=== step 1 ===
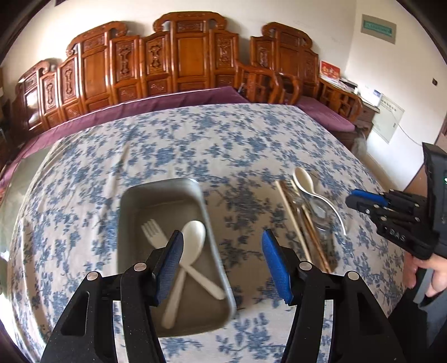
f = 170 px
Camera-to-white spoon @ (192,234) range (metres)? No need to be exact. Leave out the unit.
0.23

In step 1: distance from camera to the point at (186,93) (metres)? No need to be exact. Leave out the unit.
0.98

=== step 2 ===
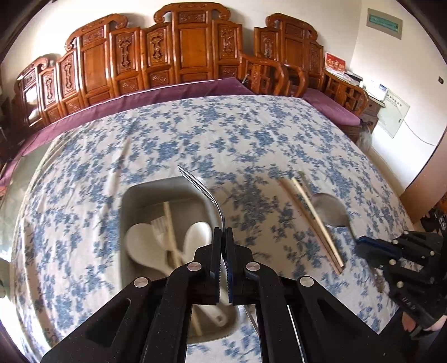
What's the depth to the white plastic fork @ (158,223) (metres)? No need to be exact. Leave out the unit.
0.22

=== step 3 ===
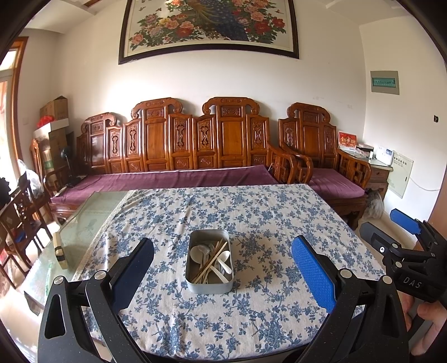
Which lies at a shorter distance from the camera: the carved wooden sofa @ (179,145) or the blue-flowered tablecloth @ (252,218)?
blue-flowered tablecloth

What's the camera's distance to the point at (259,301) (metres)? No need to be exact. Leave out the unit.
0.36

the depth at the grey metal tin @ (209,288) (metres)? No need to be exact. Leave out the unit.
0.37

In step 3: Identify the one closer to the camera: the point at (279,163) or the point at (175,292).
point at (175,292)

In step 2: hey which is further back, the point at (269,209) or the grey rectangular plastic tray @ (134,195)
point at (269,209)

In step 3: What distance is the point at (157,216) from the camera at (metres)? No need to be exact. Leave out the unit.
0.69

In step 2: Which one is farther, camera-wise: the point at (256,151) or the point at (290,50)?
point at (290,50)

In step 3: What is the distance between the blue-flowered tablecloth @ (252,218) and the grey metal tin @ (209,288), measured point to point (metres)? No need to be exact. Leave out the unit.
0.37

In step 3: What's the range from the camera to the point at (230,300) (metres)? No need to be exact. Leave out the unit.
0.37

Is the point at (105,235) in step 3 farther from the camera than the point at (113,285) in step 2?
Yes

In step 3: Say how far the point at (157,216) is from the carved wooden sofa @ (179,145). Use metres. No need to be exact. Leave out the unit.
0.96

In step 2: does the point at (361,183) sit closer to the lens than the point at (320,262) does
No

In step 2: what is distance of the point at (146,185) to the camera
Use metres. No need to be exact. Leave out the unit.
0.23

